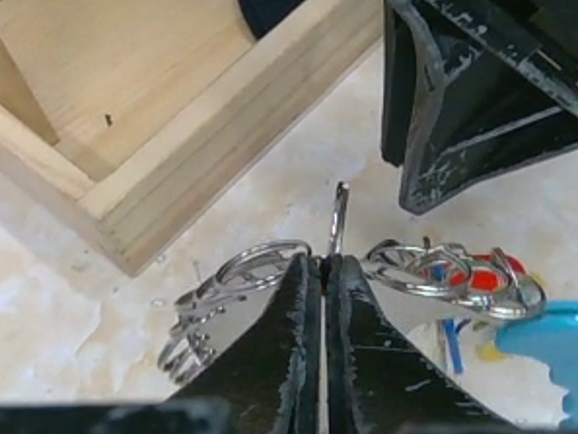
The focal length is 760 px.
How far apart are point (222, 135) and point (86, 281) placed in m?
0.10

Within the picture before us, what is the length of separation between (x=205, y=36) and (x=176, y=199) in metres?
0.13

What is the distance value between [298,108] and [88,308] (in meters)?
0.14

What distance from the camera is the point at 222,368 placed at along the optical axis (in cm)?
9.3

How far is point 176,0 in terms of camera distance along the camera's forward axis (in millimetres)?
460

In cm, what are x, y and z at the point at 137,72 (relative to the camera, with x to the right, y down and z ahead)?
(-8.6, -8.2, 43.1)

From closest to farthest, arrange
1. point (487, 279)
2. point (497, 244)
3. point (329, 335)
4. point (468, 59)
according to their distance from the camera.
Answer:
point (329, 335) < point (487, 279) < point (468, 59) < point (497, 244)

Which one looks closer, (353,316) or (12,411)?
(12,411)

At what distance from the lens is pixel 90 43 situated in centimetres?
44.9

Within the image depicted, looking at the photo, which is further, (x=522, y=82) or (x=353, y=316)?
(x=522, y=82)

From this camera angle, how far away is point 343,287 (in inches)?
5.03

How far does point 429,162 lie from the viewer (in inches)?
10.27

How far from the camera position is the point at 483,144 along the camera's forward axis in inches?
10.29

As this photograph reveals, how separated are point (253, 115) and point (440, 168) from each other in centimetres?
12.6

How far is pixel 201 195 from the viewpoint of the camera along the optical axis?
1.204 ft

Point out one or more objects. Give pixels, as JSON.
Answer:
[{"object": "large grey coiled-wire keyring", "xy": [220, 300]}]

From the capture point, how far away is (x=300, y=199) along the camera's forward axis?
37.3cm

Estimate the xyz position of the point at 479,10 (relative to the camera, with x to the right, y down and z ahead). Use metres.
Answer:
(0.050, -0.054, 0.194)
